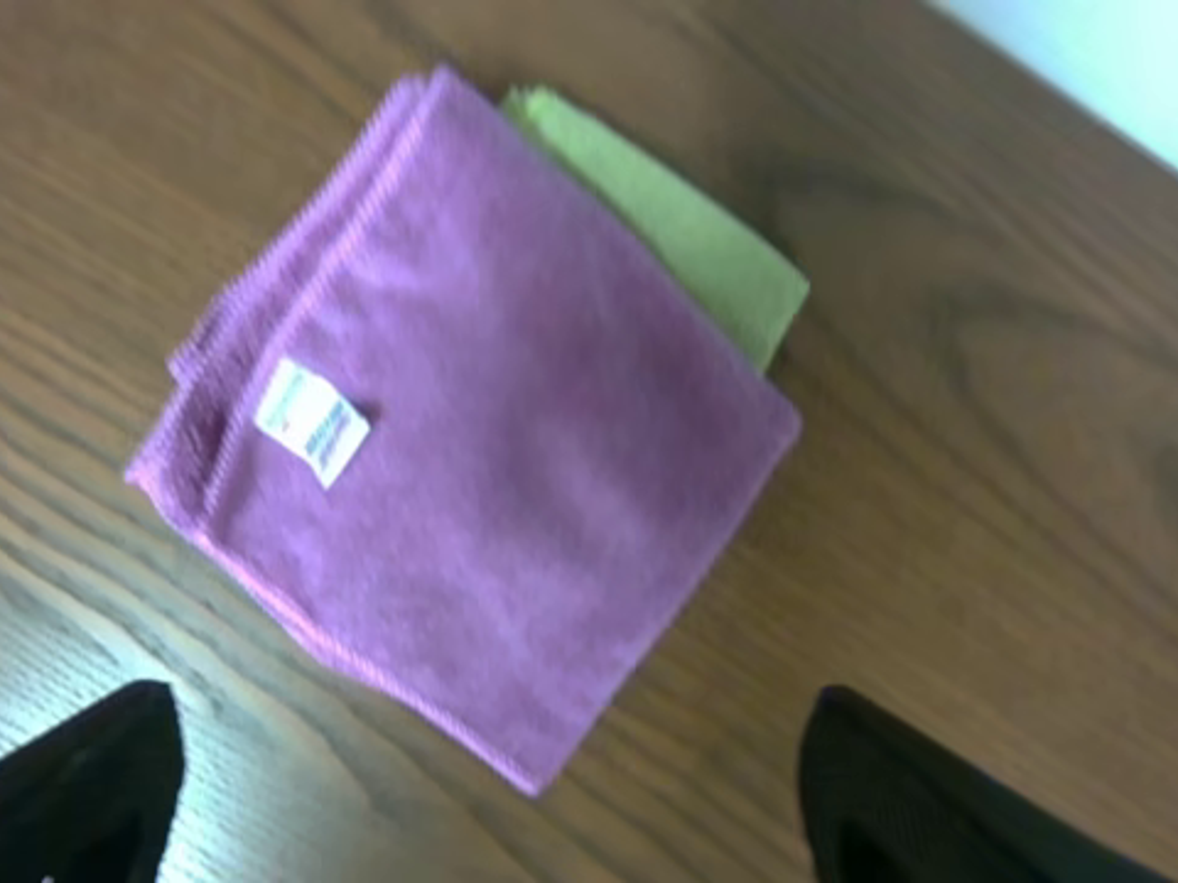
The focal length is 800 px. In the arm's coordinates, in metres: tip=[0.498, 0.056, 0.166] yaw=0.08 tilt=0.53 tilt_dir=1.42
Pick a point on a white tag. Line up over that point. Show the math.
White tag: pixel (307, 415)
Spot straight below the gripper: (419, 593)
Offset right in the picture ~ -0.031 m
Offset up in the picture ~ 0.049 m
Picture right, in the arm's axes = (cos(yaw), sin(yaw)) = (cos(0.08), sin(0.08)) = (0.997, 0.080)
Picture up, in the arm's axes = (-sin(yaw), cos(yaw)) = (-0.080, 0.997)
Move = offset right * picture right + offset up * picture up = -0.031 * (0.997, 0.080) + 0.049 * (-0.080, 0.997) = (-0.035, 0.046) m
New position = tip + move = (0.498, 0.056) + (-0.035, 0.046) = (0.463, 0.102) m
Distance to move = sqrt((-0.035)**2 + 0.046**2) = 0.058 m
Lined up before moving (within 0.02 m)? 0.058 >= 0.02, so no
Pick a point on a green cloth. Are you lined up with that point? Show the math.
Green cloth: pixel (720, 258)
Spot straight below the gripper: (419, 593)
Offset right in the picture ~ 0.097 m
Offset up in the picture ~ 0.105 m
Picture right, in the arm's axes = (cos(yaw), sin(yaw)) = (cos(0.08), sin(0.08)) = (0.997, 0.080)
Picture up, in the arm's axes = (-sin(yaw), cos(yaw)) = (-0.080, 0.997)
Move = offset right * picture right + offset up * picture up = 0.097 * (0.997, 0.080) + 0.105 * (-0.080, 0.997) = (0.088, 0.112) m
New position = tip + move = (0.498, 0.056) + (0.088, 0.112) = (0.586, 0.168) m
Distance to move = sqrt(0.088**2 + 0.112**2) = 0.142 m
Lined up (within 0.02 m)? 0.142 >= 0.02, so no
